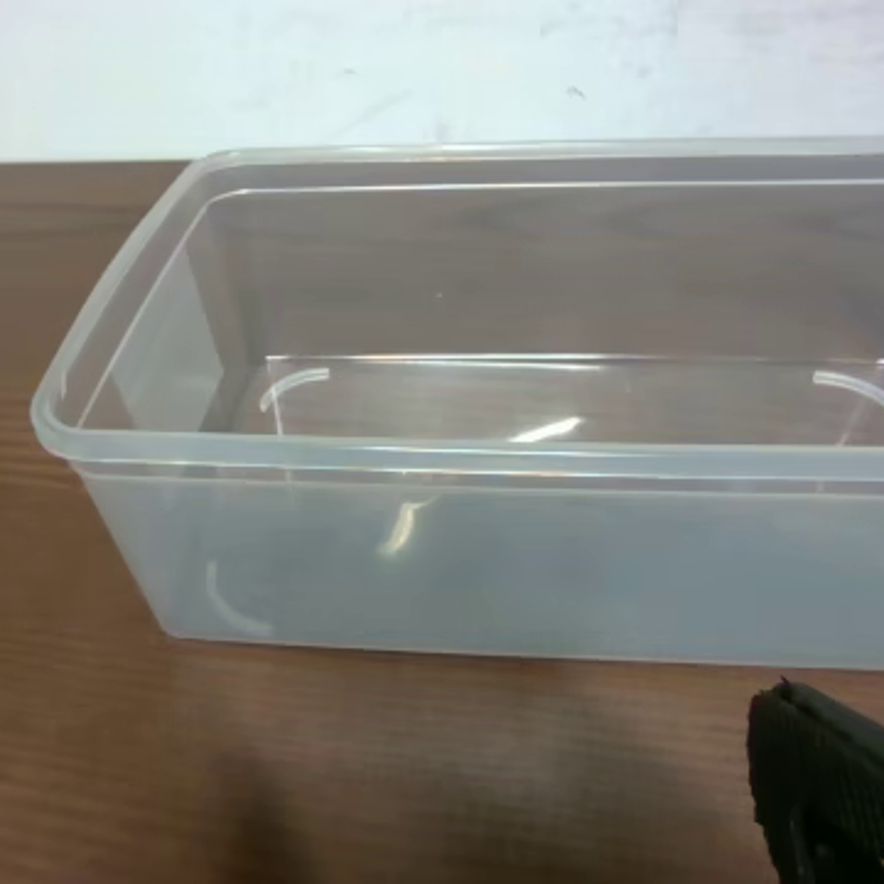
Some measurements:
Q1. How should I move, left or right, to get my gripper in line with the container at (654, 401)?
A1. right

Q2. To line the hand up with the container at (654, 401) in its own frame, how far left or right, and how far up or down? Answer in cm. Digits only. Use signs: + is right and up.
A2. (12.6, -6.6)

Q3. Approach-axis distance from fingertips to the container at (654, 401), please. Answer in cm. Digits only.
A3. 25.4

